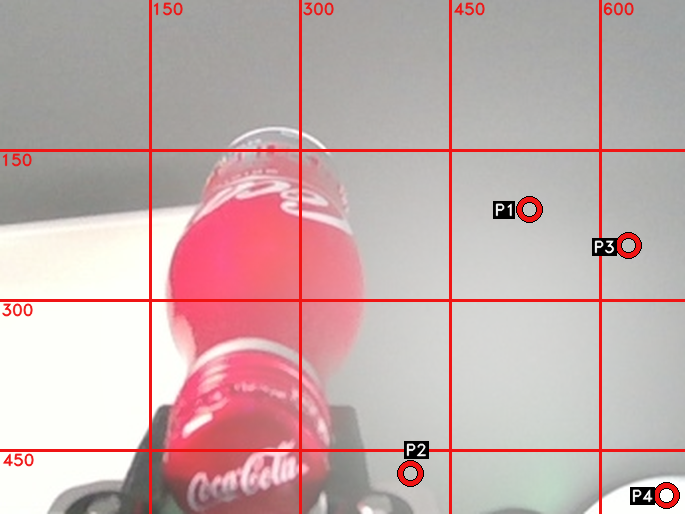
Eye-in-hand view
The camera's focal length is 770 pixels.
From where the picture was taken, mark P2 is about 63.4 centimetres away.
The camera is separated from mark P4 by 62.7 centimetres.
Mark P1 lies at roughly 53.5 centimetres from the camera.
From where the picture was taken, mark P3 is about 54.6 centimetres away.
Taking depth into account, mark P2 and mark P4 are 19.8 centimetres apart.
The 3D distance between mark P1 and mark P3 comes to 7.5 centimetres.
